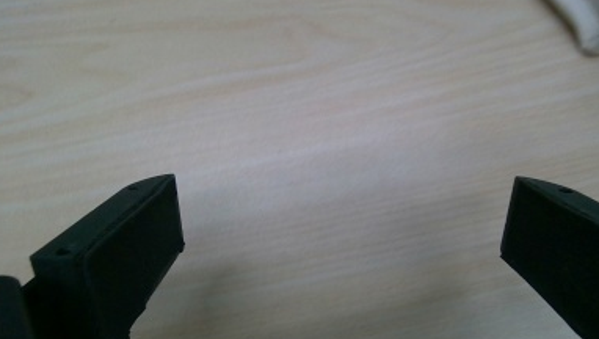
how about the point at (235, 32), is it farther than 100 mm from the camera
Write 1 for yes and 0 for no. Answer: 1
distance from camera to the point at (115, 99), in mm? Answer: roughly 146 mm
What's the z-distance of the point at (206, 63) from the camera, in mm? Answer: roughly 153 mm
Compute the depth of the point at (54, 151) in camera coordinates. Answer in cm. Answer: roughly 13.6 cm
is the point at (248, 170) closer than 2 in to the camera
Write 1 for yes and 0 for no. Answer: 0
